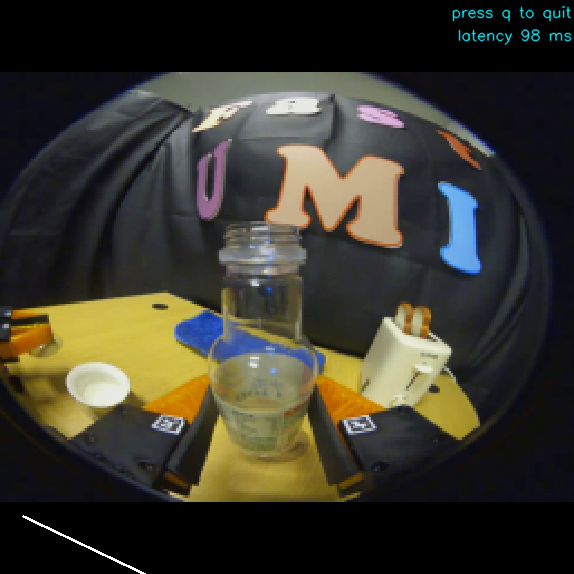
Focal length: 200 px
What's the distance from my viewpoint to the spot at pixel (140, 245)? About 71.9 cm.
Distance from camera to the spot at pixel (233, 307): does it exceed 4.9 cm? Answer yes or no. Yes.
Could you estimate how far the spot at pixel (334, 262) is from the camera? About 49.2 cm.
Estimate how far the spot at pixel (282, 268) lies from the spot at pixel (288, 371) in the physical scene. About 5.7 cm.
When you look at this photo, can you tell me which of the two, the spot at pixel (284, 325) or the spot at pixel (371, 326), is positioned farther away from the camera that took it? The spot at pixel (371, 326).
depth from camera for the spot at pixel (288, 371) About 8.6 cm.
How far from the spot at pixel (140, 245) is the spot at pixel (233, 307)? About 96.6 cm.
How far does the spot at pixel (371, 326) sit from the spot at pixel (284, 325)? About 47.1 cm.
